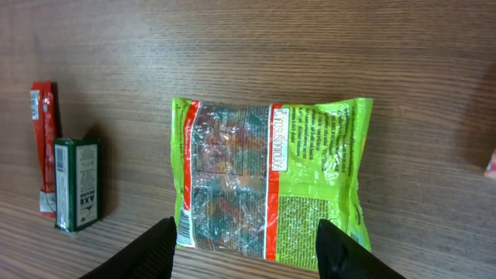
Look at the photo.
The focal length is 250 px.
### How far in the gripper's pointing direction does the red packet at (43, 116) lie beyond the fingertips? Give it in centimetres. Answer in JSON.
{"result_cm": 18.9}

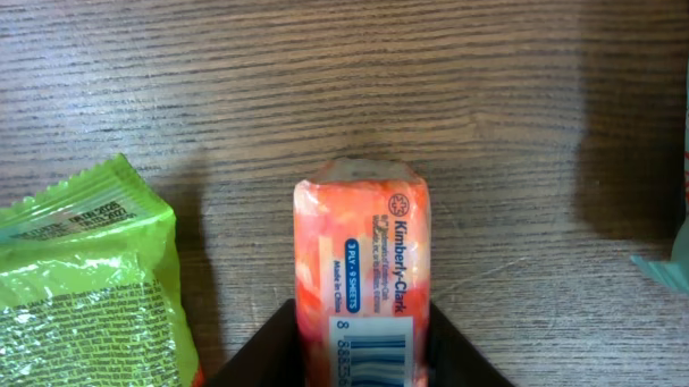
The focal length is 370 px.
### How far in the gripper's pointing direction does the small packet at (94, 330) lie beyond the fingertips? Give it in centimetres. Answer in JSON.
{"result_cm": 1.0}

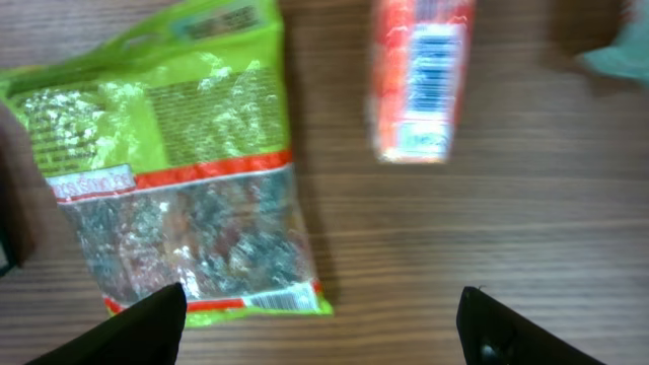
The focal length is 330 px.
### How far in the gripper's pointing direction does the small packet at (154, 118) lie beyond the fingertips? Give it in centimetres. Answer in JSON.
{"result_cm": 8.2}

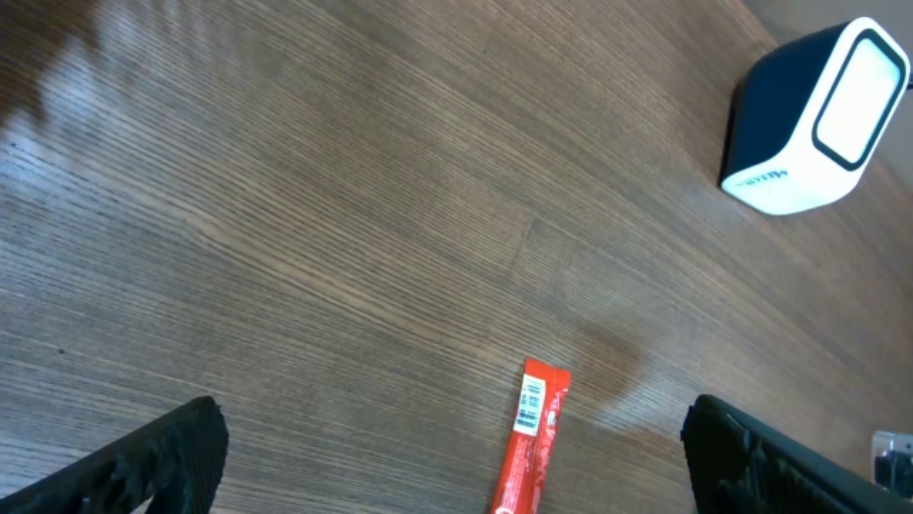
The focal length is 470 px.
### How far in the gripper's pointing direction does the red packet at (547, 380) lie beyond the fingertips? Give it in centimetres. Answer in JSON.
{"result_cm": 15.1}

